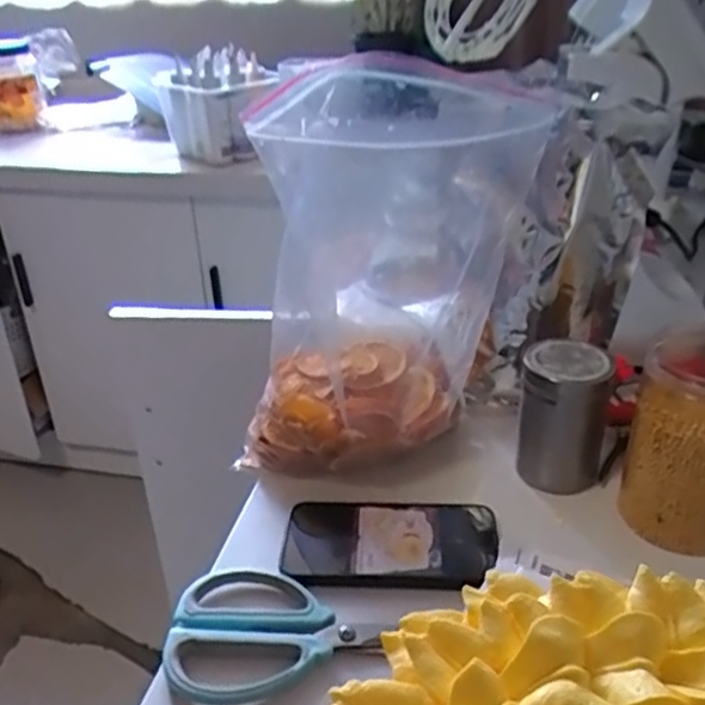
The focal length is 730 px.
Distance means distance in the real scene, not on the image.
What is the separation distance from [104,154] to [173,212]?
380mm

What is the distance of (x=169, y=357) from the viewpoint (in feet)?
5.00

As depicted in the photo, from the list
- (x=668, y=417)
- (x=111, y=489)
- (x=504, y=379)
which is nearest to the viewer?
(x=668, y=417)

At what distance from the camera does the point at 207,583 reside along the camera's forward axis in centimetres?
48.6

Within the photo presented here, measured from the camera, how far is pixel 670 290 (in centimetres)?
76.1

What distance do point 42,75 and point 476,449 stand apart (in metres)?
1.64

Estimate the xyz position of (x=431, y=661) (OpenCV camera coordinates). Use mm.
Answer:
(18, 68, 162)

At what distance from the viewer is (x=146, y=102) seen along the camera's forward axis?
1647 mm

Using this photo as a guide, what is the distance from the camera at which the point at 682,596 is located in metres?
0.17

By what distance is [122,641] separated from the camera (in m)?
1.44

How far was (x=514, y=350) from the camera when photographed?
626 mm

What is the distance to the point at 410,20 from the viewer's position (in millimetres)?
1652

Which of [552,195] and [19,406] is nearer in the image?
[552,195]

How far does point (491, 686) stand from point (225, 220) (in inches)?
51.40

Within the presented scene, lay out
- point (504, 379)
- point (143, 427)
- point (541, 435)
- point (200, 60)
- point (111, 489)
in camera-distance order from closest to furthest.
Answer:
point (541, 435) < point (504, 379) < point (200, 60) < point (143, 427) < point (111, 489)

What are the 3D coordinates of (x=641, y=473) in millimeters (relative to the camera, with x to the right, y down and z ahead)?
(204, 86, 517)

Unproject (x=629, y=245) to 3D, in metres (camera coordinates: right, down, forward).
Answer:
(0.234, -0.090, 0.620)

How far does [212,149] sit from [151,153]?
360mm

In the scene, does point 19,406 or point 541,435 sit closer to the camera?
point 541,435

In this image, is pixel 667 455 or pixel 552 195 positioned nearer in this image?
pixel 667 455

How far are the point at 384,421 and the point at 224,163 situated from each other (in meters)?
0.94

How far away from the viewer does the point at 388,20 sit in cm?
166.8

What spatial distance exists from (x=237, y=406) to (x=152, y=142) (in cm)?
64.1
